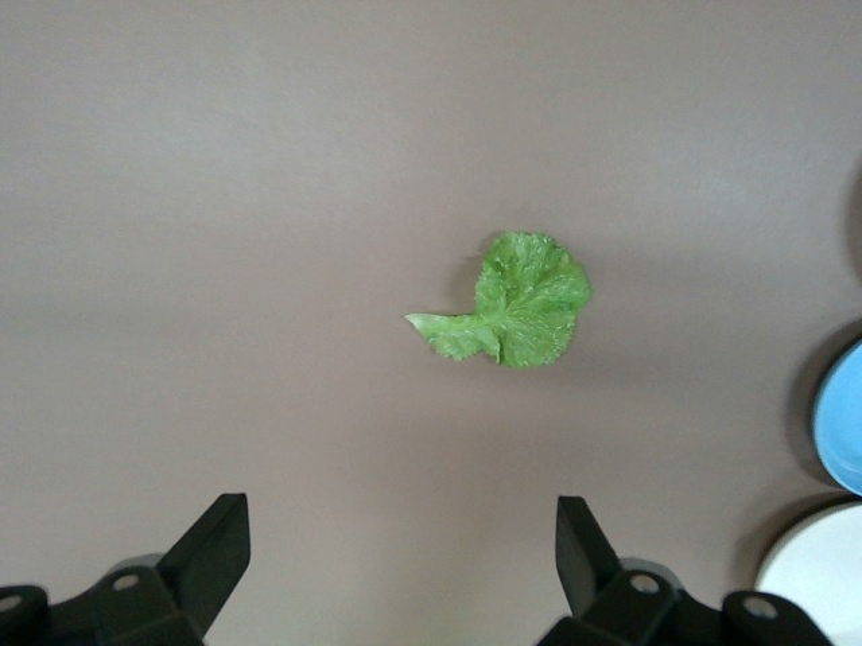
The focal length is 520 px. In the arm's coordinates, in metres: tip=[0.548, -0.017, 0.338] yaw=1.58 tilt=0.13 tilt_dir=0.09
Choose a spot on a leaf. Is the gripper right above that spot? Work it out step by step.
Leaf: at (534, 290)
Going straight down, the gripper lands at: (420, 317)
Error right in the picture ≈ 0.107 m
Error up in the picture ≈ 0.025 m
Picture right, in the arm's axes = (cos(yaw), sin(yaw)) = (cos(1.58), sin(1.58)) = (-0.009, 1.000)
Picture up, in the arm's axes = (-sin(yaw), cos(yaw)) = (-1.000, -0.009)
Move = error right · picture right + error up · picture up = 0.107 · (-0.009, 1.000) + 0.025 · (-1.000, -0.009) = (-0.026, 0.107) m
Target = tip + move = (0.548, -0.017) + (-0.026, 0.107) = (0.522, 0.090) m
Distance to move = √((-0.026)² + 0.107²) = 0.110 m
Lined up (within 0.02 m)? 0.110 ≥ 0.02, so no
